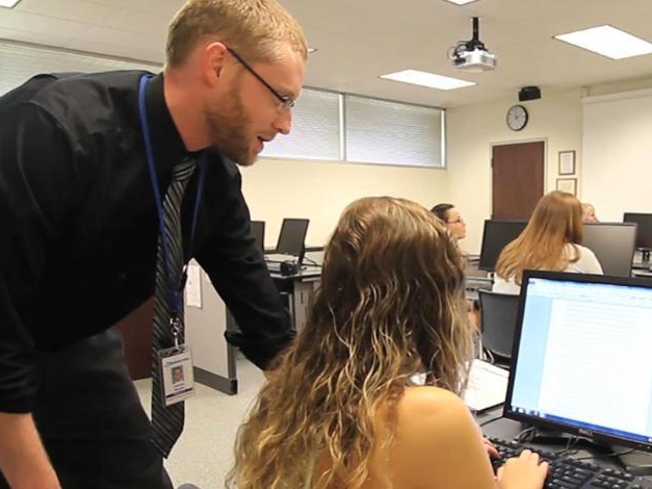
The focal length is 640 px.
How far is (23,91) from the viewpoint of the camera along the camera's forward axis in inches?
40.8

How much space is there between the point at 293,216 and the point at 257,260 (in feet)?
19.5

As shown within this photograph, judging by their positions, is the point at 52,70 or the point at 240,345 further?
the point at 52,70

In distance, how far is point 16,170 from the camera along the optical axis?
933 mm

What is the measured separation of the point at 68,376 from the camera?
52.6 inches

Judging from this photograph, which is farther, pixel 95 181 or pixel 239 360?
pixel 239 360

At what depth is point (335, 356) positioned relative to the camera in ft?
2.89

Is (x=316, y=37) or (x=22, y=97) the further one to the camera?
(x=316, y=37)

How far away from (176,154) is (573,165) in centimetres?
681

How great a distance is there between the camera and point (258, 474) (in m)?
0.89

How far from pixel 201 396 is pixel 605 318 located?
318 cm

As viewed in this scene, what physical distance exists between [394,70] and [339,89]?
1.27 metres

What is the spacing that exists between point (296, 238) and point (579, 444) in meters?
4.73

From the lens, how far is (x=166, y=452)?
1294 mm

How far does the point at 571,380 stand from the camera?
1096 millimetres

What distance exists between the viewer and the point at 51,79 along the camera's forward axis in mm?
1083

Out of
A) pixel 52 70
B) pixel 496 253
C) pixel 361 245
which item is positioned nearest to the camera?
pixel 361 245

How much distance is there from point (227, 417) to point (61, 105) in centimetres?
272

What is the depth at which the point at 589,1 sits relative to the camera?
156 inches

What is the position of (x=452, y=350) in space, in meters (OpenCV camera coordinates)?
(0.18, 0.15, 0.90)

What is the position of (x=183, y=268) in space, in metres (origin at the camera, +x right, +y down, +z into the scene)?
(-0.25, 0.04, 1.22)

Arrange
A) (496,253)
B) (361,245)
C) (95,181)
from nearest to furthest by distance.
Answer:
(361,245), (95,181), (496,253)

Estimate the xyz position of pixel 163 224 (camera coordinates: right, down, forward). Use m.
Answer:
(-0.27, -0.03, 1.16)
